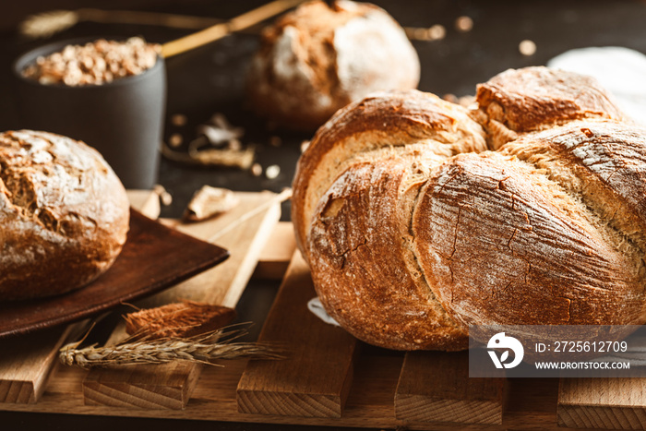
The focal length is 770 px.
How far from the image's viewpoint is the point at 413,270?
1.26m

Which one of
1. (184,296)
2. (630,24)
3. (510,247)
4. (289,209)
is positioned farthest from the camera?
(630,24)

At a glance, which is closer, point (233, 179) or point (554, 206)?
point (554, 206)

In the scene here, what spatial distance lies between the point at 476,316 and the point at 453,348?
0.13 meters

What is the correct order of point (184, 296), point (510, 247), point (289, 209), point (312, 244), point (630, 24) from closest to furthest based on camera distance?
point (510, 247) → point (312, 244) → point (184, 296) → point (289, 209) → point (630, 24)

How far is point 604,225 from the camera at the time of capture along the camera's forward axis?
120cm

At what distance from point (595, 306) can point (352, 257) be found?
0.39 meters

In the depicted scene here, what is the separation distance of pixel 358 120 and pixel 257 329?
468 millimetres

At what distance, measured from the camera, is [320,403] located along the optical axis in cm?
128

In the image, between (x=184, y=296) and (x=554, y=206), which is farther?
(x=184, y=296)

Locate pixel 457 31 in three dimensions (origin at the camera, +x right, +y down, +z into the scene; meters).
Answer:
(0.62, -0.85, 3.56)

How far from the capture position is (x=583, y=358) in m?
1.26

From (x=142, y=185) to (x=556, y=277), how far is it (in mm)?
1505

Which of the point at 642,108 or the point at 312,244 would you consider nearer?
the point at 312,244

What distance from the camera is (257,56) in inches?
112

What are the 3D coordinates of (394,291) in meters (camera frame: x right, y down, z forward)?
(0.12, 0.12, 1.27)

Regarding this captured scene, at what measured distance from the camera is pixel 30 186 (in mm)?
1516

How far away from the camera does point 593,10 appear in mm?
3693

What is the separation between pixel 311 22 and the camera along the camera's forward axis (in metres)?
2.77

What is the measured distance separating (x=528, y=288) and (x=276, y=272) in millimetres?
743

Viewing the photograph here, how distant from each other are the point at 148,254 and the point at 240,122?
126 centimetres

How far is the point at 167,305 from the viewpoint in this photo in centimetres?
156

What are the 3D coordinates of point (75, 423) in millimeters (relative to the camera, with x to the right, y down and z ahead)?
(-433, 363, 1344)
